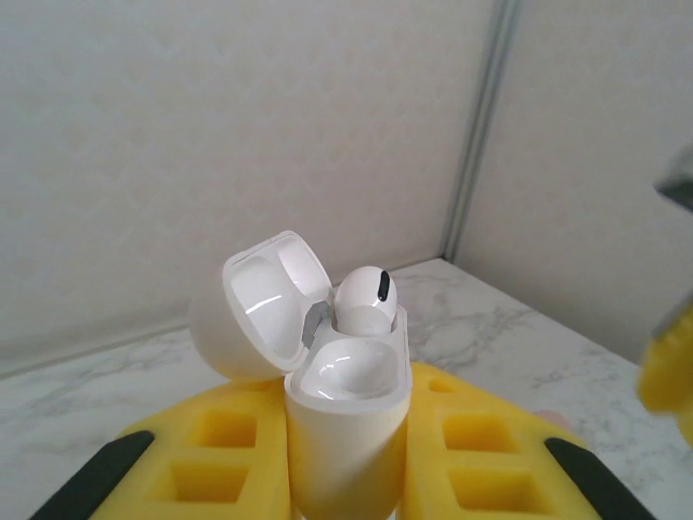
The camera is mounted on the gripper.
Would the white case at [349, 428] be more than 5 inches from the camera in this shot? True or false?
False.
Give me the direct distance from the spot at pixel [528, 89] to the white case at [349, 428]. Reply in plain English.
The vector from the spot at pixel [528, 89] to the white case at [349, 428] has a length of 33.5 inches.
How much distance lies between the spot at pixel [632, 215] and the spot at pixel [367, 302], point to point? Reply in plain English.
In the real scene, the spot at pixel [632, 215] and the spot at pixel [367, 302] are separated by 29.5 inches, point to point.
How far apart, point to point, are the spot at pixel [404, 184] and the spot at pixel [447, 210]? Reply in plain English.
The straight-line distance between the spot at pixel [404, 184] and the spot at pixel [447, 210] is 6.8 inches.
Tell me the distance from the viewpoint to the spot at pixel [632, 215]. Reply in plain English.
The distance from the camera to the spot at pixel [632, 215] is 26.6 inches.
Distance of the spot at pixel [30, 126] from the lens? Reply in plain English.
Looking through the camera, the spot at pixel [30, 126] is about 16.3 inches away.
Of the spot at pixel [367, 302] and the spot at pixel [182, 195], which one is farther from the camera? Reply in plain English.
Between the spot at pixel [182, 195] and the spot at pixel [367, 302], the more distant from the lens is the spot at pixel [182, 195].
